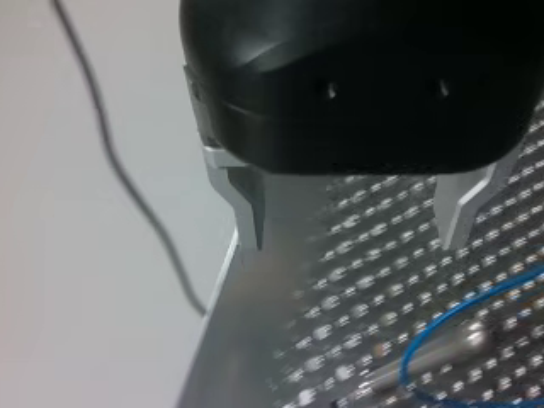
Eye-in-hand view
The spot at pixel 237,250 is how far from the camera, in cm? Depth: 34.7 centimetres.
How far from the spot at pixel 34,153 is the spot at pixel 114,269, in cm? I'd say 10.5 centimetres.
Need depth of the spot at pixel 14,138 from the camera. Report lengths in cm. Depth: 38.2 centimetres.
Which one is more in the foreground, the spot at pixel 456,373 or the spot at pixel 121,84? Pretty sure it's the spot at pixel 456,373.
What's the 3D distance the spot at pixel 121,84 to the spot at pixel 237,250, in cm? Close to 16.2 centimetres.
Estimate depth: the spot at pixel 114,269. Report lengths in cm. I'd say 34.4 centimetres.
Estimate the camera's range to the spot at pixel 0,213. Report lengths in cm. 35.7 centimetres or so.
